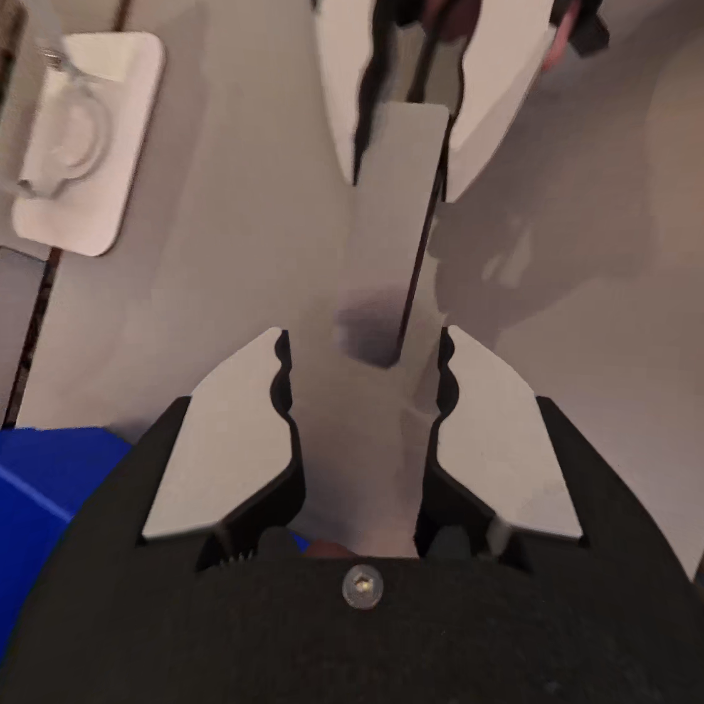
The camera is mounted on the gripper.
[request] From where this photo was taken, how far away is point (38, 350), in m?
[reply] around 0.380 m
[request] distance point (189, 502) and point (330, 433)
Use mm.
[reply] around 193 mm
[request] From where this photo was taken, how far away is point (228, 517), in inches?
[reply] around 2.5 in
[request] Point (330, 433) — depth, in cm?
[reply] around 25.5 cm
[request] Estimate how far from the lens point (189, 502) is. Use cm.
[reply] around 6.6 cm
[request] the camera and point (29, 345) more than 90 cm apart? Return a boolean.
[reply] false
